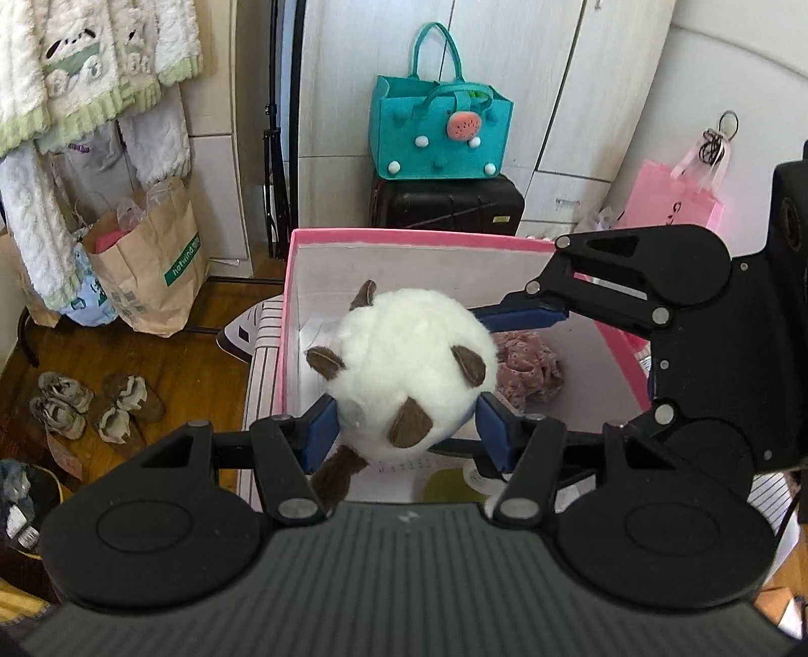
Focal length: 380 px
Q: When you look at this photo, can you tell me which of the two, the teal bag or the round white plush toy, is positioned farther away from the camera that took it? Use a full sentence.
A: Seen from the camera, of the teal bag and the round white plush toy the further one is the teal bag.
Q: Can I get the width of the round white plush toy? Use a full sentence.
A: The round white plush toy has a width of 6.7 centimetres.
